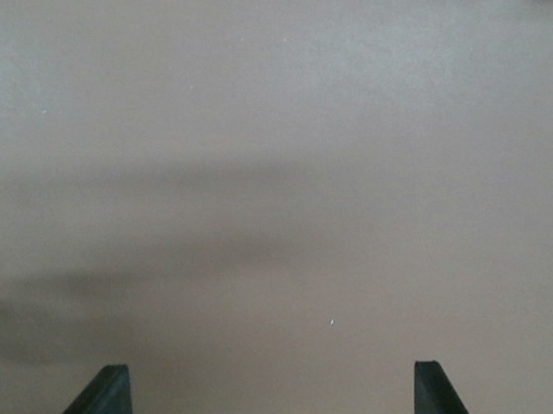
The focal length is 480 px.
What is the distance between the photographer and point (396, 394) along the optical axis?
0.644 metres

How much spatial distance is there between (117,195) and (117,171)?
30 millimetres

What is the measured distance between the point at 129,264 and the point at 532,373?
0.547 meters

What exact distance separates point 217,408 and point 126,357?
0.140 meters

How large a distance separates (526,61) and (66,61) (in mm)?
540

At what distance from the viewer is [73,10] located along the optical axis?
56.4cm

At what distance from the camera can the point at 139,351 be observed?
65.4 cm

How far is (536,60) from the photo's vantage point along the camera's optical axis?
21.24 inches

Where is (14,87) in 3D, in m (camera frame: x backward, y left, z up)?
(-0.589, 0.312, 0.143)

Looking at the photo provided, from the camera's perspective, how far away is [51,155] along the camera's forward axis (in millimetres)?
604

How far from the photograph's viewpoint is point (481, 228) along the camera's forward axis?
0.587 metres

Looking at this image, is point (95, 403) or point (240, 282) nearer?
point (95, 403)

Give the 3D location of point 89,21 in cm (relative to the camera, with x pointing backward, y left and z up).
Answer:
(-56.6, 21.7, 21.5)

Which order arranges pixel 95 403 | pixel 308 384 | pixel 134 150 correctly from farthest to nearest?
pixel 308 384, pixel 134 150, pixel 95 403

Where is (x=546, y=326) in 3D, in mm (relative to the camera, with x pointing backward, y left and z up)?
(-608, -351, -155)

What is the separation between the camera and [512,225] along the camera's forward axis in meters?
0.583

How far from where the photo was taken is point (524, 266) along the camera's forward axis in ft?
1.947

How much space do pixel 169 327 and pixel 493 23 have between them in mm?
548

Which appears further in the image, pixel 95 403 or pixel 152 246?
pixel 152 246

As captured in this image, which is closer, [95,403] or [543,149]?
[95,403]

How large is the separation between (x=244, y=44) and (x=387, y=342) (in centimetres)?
41.6

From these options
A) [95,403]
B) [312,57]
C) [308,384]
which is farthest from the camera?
[308,384]

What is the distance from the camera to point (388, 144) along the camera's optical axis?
1.879 ft
